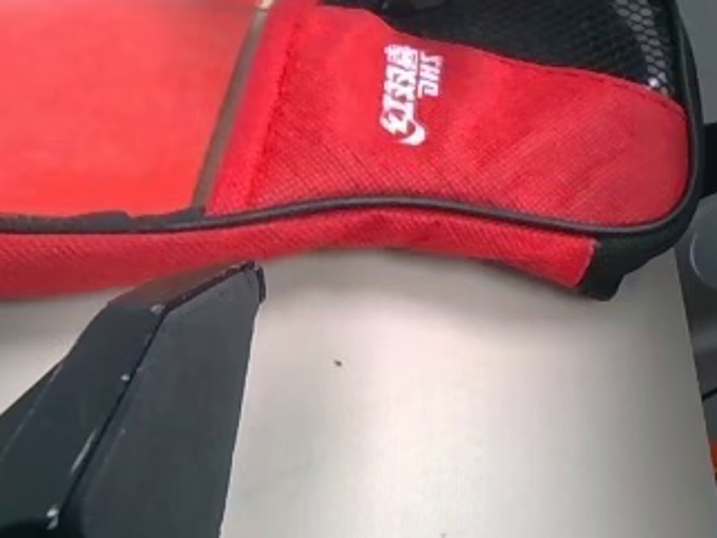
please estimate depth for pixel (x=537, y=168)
The camera is 23.4 cm from pixel (x=537, y=168).
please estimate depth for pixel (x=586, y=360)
The camera is 22.3 cm from pixel (x=586, y=360).
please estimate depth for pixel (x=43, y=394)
The camera is 7.2 cm from pixel (x=43, y=394).
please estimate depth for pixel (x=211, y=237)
The camera is 20.1 cm from pixel (x=211, y=237).
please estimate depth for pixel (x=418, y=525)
The camera is 19.4 cm from pixel (x=418, y=525).
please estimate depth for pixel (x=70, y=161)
The camera is 21.2 cm from pixel (x=70, y=161).
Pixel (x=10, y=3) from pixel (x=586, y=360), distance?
They're about 17.2 cm apart.
